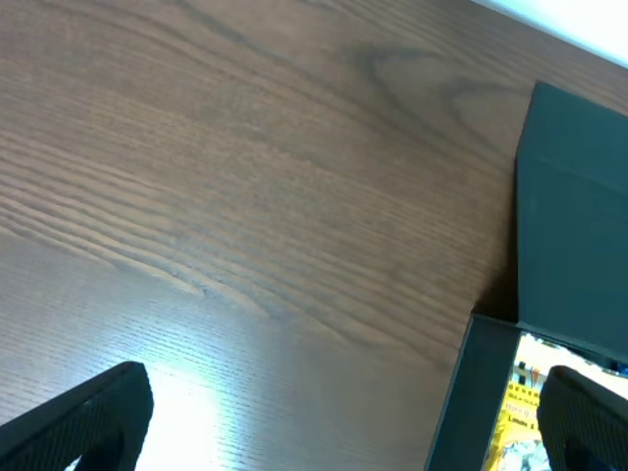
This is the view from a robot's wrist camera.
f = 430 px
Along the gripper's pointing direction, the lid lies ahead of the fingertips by 232 mm.
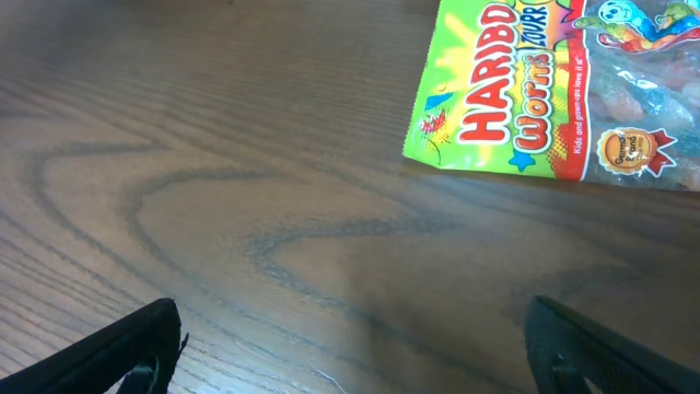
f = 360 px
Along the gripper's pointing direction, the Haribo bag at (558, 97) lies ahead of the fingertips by 118 mm.
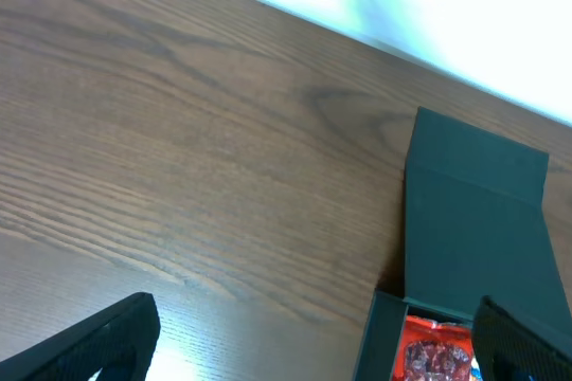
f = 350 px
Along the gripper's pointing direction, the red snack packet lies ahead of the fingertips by 178 mm.
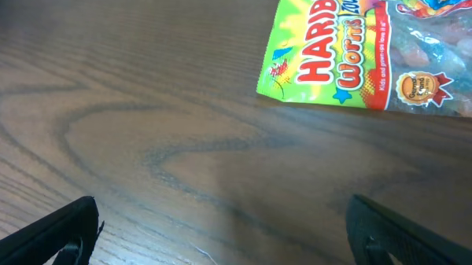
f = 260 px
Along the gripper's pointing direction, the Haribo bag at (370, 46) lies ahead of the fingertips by 121 mm.
